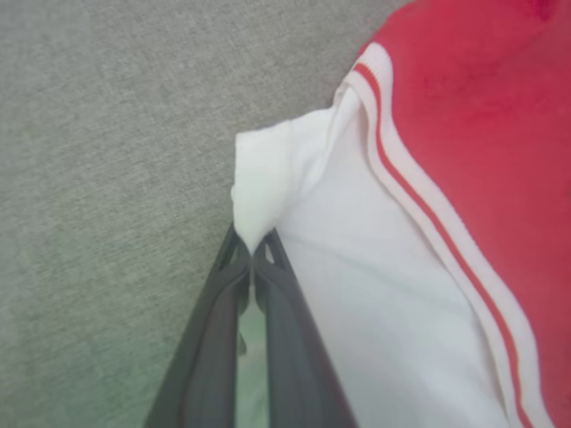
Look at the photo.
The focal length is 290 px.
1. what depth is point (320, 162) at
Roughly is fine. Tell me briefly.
Around 11 cm.
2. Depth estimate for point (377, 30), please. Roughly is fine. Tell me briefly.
Roughly 12 cm from the viewpoint.
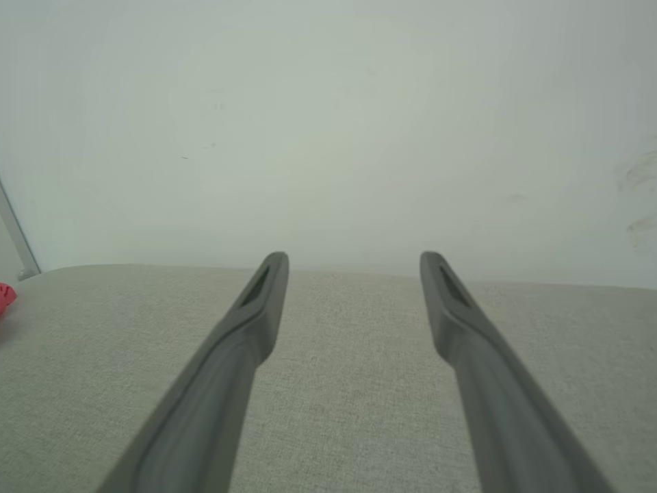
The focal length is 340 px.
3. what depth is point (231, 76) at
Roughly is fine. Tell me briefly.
Around 62 cm.
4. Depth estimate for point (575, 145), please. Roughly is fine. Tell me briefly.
Roughly 50 cm from the viewpoint.
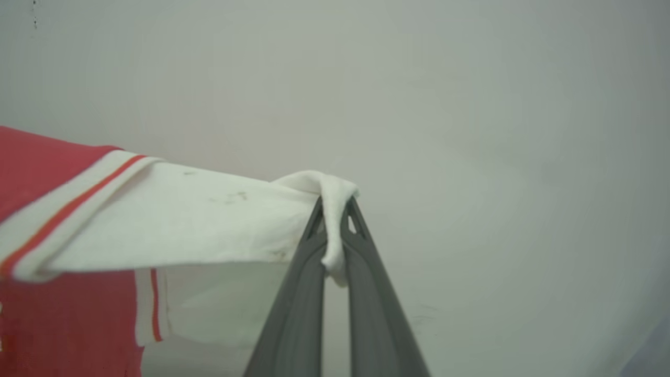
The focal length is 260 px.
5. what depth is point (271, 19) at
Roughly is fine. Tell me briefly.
Around 33 cm.
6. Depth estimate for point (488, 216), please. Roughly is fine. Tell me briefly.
Roughly 42 cm from the viewpoint.
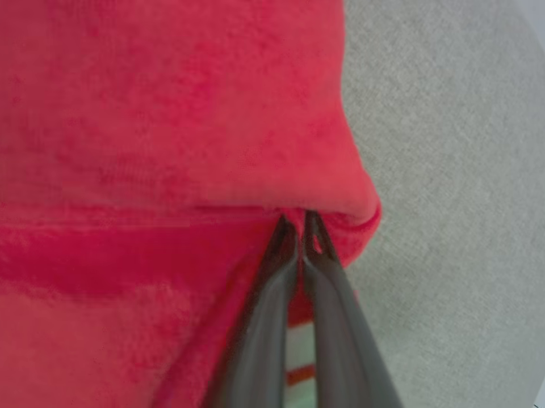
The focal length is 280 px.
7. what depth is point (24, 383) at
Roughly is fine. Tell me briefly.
Around 9 cm.
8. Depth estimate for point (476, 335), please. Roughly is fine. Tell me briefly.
Roughly 16 cm from the viewpoint.
